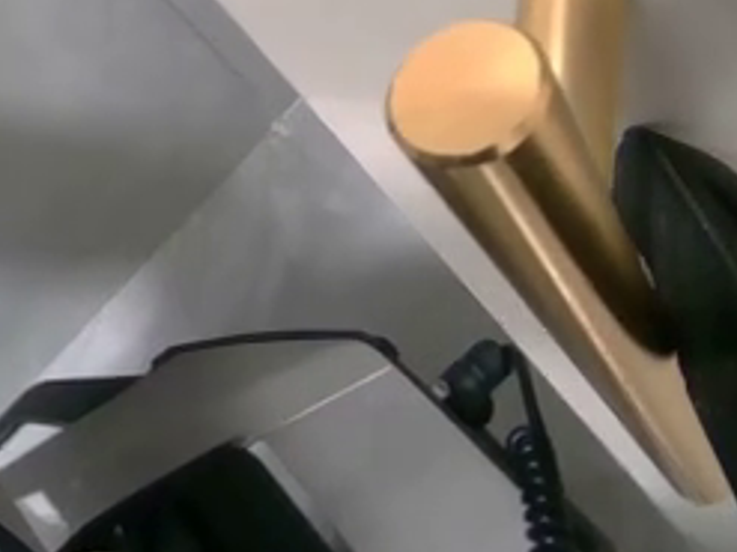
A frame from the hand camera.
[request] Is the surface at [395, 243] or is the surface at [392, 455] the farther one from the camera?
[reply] the surface at [395, 243]
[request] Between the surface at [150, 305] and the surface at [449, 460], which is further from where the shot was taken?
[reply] the surface at [150, 305]
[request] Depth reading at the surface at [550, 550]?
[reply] 0.686 metres
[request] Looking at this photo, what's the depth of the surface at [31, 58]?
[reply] 0.721 metres
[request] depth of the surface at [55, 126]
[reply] 0.787 metres
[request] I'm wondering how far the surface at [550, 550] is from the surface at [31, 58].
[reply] 0.511 metres
